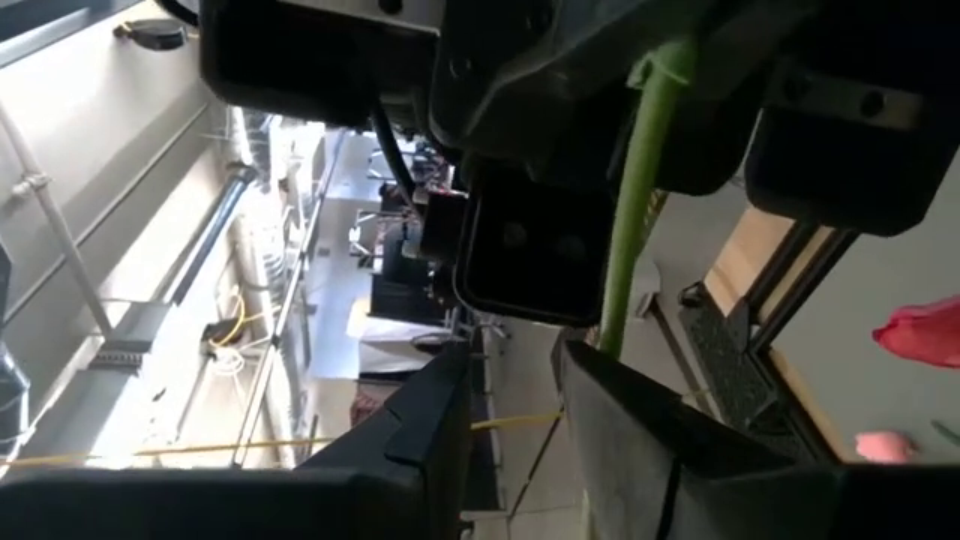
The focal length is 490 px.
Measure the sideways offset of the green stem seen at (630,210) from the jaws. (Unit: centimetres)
right 1.1
